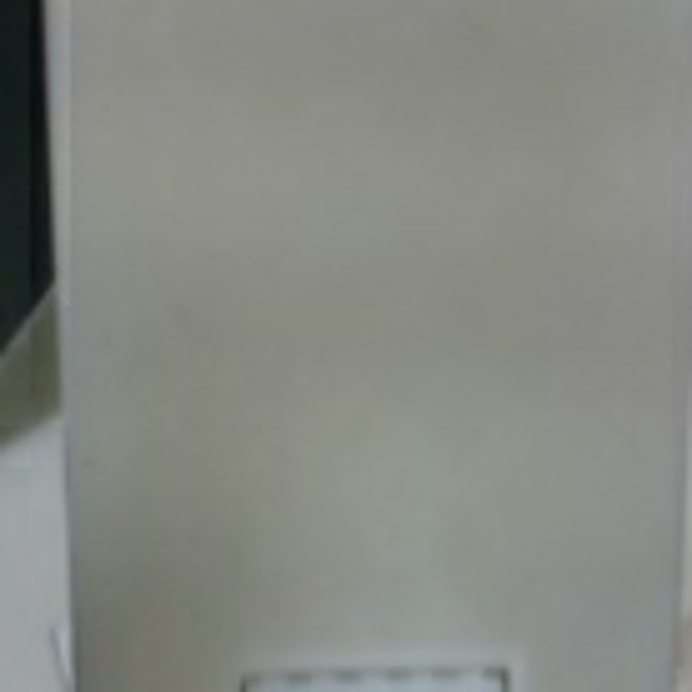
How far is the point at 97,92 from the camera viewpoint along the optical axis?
68 mm

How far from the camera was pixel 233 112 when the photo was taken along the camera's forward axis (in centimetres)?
6.9

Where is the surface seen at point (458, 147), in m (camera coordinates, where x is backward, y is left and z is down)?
(-0.071, -0.010, -0.010)

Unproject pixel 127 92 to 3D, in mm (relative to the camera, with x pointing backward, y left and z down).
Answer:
(-68, 19, -12)

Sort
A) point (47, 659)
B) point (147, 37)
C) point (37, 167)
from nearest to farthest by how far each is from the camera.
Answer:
1. point (147, 37)
2. point (47, 659)
3. point (37, 167)

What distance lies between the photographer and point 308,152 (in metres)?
0.07

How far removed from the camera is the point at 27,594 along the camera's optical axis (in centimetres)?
12.1

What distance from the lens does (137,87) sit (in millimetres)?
69

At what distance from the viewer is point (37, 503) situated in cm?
12.0

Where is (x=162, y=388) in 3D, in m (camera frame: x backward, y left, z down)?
(-0.071, 0.016, 0.002)

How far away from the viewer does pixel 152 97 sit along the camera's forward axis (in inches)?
2.71

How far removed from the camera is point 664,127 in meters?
0.07

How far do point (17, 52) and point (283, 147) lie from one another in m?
0.19

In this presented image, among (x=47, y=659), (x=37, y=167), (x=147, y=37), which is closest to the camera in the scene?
(x=147, y=37)

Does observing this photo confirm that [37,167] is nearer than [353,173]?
No

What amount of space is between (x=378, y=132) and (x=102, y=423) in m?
0.03

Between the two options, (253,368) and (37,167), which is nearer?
(253,368)

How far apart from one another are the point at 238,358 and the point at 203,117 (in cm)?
1.2

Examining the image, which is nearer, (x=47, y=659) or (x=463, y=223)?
(x=463, y=223)

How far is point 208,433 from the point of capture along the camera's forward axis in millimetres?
71

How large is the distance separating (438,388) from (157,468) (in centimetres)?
2.6

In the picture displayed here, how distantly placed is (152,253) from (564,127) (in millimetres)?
37

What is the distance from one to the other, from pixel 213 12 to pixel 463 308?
0.087 feet
